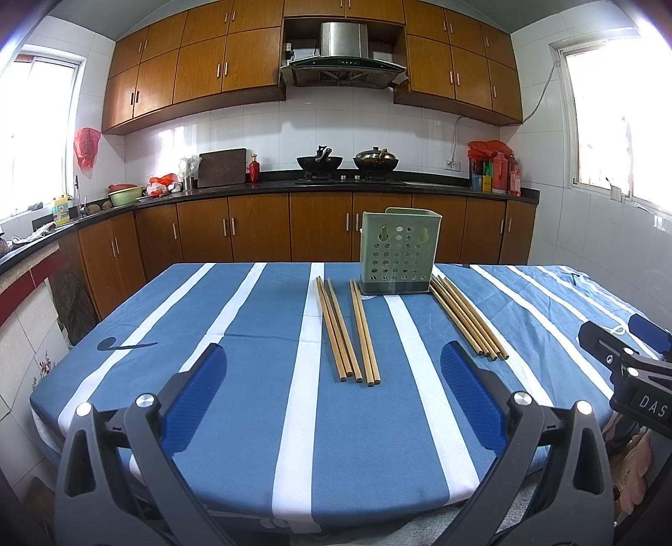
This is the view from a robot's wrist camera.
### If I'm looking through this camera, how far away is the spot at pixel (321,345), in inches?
12.6 inches

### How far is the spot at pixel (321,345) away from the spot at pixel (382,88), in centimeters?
221.6 centimeters

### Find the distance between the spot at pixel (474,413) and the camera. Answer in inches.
3.0 inches

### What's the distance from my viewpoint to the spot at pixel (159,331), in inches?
12.4 inches

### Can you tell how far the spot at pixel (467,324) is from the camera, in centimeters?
34.4 centimeters

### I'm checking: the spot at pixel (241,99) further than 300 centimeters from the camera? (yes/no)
no

